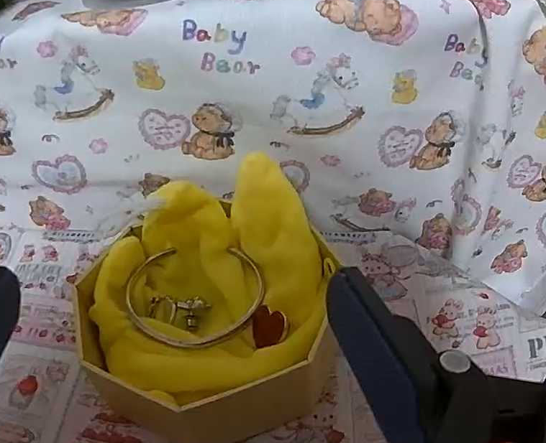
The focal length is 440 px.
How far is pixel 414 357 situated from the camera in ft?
0.276

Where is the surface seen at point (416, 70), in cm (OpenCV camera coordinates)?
(7.5, -7.2, 20.6)

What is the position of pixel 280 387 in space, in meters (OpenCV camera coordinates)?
(0.005, 0.062, 0.157)

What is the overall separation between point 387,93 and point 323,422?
15.8 cm

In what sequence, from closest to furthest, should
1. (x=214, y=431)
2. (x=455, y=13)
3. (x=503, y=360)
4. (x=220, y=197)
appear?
(x=214, y=431) → (x=455, y=13) → (x=503, y=360) → (x=220, y=197)

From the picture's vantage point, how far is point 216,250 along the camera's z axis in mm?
225

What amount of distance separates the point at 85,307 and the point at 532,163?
0.900 feet

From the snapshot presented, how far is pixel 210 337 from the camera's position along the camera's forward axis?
7.53 inches

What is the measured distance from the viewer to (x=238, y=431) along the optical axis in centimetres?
16.7

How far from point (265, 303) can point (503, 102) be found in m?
0.157

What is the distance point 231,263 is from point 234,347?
46 millimetres

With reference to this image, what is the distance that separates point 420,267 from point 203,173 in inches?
5.60

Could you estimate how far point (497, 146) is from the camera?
214 mm

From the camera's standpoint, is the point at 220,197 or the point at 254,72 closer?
the point at 254,72

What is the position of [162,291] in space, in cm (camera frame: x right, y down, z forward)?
(-5.6, 3.8, 22.4)

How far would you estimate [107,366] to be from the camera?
191 mm

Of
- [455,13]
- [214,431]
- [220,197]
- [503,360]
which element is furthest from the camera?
[220,197]

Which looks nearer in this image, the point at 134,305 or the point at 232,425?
the point at 232,425

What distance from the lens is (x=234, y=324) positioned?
19.6 centimetres

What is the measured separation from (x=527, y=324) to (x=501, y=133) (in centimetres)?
10.6

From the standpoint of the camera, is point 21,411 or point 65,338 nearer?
point 21,411

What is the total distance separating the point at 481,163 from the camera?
0.729 ft

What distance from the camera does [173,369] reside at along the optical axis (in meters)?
0.178
